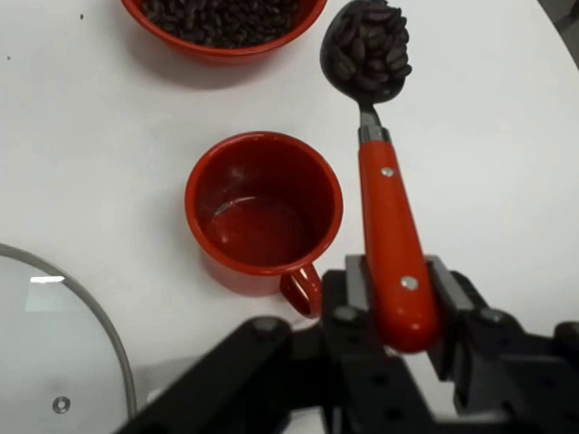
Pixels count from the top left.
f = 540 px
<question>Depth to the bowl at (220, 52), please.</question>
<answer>Depth: 375 millimeters.</answer>
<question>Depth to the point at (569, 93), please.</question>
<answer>Depth: 475 millimeters.</answer>
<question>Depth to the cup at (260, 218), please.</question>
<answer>Depth: 389 millimeters.</answer>
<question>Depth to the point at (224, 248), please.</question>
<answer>Depth: 376 millimeters.</answer>
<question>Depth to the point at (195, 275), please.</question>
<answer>Depth: 376 millimeters.</answer>
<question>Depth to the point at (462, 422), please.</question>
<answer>Depth: 96 millimeters.</answer>
